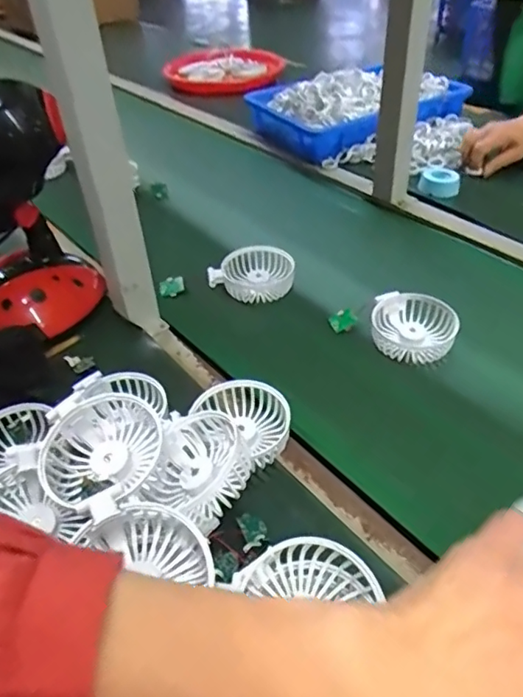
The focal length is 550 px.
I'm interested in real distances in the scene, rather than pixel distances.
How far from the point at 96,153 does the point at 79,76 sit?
64 millimetres

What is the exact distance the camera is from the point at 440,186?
31.83 inches

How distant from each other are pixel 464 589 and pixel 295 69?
129.7 centimetres

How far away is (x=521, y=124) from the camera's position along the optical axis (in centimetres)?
82.6

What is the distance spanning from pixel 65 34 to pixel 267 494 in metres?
0.395

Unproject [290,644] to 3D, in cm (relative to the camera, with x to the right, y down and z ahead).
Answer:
(1.1, 11.2, 20.8)

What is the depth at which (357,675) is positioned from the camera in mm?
196

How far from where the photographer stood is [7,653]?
0.637 ft

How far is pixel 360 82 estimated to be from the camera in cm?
100.8

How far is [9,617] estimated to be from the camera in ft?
0.669

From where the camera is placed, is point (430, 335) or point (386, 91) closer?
point (430, 335)

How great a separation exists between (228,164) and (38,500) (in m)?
0.641

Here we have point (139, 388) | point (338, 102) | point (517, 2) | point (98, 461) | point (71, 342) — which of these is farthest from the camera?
point (517, 2)

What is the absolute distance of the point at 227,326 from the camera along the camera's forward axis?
727mm

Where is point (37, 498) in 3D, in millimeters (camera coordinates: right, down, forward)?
(-180, 120, 441)

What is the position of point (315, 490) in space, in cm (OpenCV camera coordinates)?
(4.6, 12.0, 46.6)

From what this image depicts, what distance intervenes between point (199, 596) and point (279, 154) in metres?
0.839

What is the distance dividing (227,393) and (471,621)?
13.30 inches

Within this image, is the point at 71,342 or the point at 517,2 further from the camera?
the point at 517,2

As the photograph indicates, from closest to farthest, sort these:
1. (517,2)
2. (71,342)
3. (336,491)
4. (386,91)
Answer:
(336,491) → (71,342) → (386,91) → (517,2)

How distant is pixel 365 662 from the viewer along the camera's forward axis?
0.651ft

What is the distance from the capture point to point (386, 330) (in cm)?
60.0

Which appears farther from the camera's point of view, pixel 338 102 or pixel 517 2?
pixel 517 2
